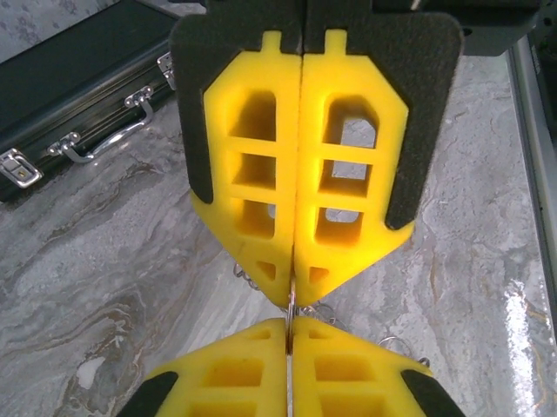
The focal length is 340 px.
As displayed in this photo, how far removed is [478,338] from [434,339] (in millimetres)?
25

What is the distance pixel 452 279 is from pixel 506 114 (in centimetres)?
17.1

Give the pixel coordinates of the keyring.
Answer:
(290, 306)

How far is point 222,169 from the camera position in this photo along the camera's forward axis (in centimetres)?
7.7

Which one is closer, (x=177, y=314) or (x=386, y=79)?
(x=386, y=79)

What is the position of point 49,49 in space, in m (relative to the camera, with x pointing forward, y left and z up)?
(0.435, 0.301, 0.207)

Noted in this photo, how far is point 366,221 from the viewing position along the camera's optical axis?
0.07m

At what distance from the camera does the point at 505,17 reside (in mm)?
87

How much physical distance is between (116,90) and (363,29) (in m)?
0.38

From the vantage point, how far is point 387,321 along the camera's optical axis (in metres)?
0.22

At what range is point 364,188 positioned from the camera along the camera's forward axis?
0.246 ft

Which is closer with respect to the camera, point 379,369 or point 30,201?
point 379,369

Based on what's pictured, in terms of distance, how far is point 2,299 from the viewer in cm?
29.8

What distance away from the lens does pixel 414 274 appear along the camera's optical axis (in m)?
0.23

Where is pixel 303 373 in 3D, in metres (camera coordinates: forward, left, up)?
(0.064, -0.004, -0.031)

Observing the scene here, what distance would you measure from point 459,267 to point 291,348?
19.2 cm

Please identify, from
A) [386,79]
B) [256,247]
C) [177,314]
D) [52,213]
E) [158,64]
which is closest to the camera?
[386,79]

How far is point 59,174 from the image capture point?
384 millimetres
